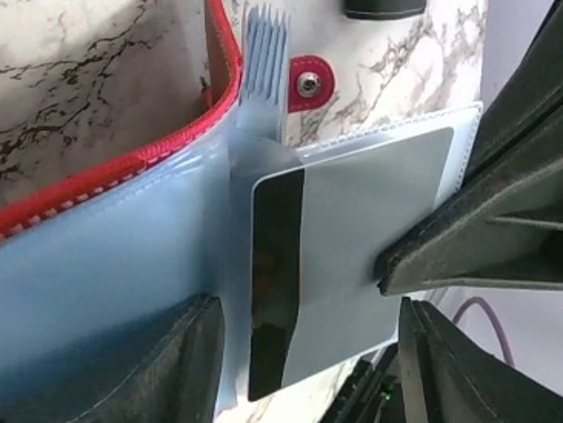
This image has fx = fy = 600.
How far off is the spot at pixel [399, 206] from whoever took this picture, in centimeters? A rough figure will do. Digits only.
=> 15
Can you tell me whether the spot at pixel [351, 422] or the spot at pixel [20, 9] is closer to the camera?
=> spot at pixel [20, 9]
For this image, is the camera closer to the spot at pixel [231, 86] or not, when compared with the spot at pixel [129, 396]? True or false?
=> false
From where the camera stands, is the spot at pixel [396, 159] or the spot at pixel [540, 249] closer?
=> spot at pixel [396, 159]
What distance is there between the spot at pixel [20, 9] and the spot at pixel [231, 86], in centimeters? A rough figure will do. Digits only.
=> 6
